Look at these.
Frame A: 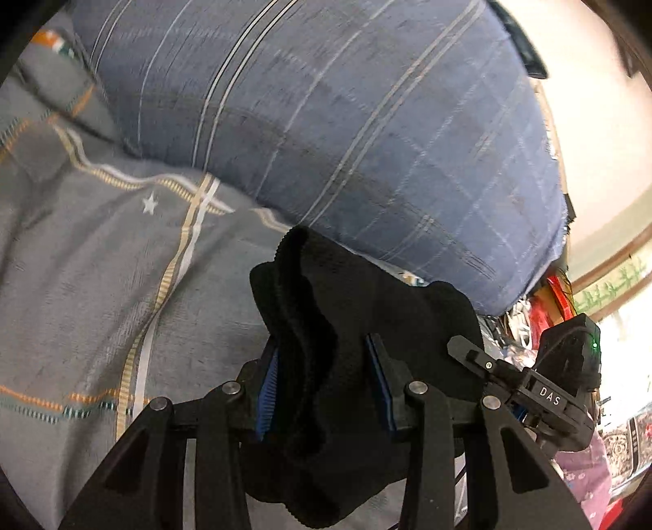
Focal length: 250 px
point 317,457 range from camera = 3 in
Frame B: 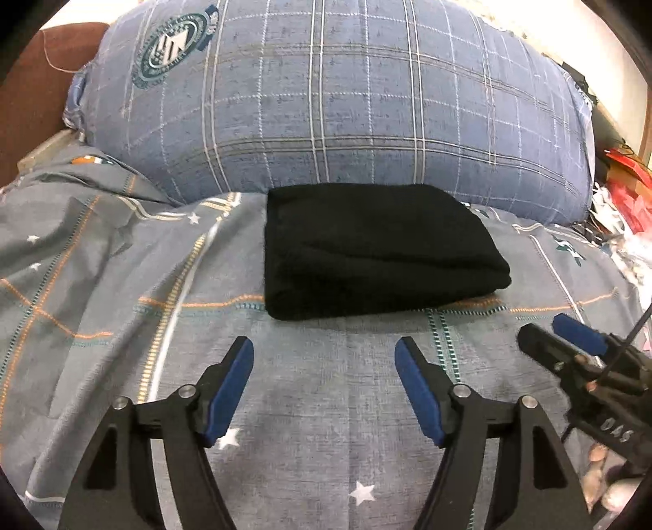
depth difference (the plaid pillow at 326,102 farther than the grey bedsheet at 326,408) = 6 in
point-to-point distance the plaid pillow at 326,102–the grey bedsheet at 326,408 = 14 in
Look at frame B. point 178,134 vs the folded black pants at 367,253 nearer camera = the folded black pants at 367,253
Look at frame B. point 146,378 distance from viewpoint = 6 in
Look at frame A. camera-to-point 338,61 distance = 7 in
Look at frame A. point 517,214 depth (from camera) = 15 in
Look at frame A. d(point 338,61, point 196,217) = 8 in
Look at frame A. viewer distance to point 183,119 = 7 in
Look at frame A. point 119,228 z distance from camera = 6 in
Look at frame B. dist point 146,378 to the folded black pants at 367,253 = 7 in
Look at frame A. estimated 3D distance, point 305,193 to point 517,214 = 17 in
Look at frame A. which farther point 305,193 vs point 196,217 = point 305,193
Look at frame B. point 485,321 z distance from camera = 7 in
